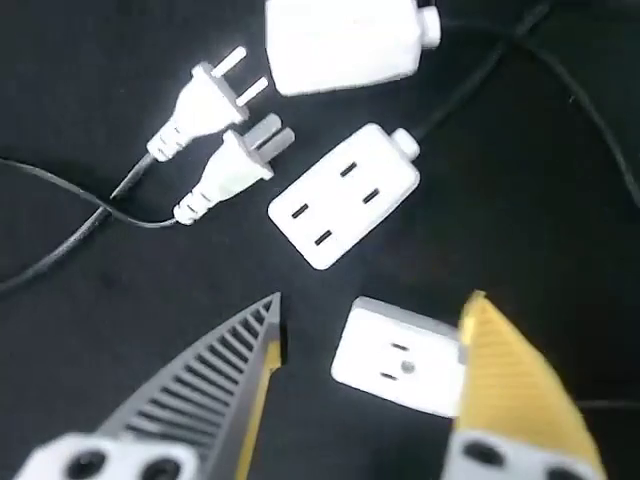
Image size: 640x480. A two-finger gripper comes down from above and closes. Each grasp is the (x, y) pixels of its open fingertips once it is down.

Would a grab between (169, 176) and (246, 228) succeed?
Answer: Yes

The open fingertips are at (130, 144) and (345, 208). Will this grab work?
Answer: No

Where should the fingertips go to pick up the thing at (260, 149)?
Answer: [[154, 243], [326, 103]]

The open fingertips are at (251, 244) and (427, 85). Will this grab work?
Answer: Yes

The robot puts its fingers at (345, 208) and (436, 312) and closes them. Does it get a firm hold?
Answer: No

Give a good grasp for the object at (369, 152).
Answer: [[306, 134], [397, 240]]

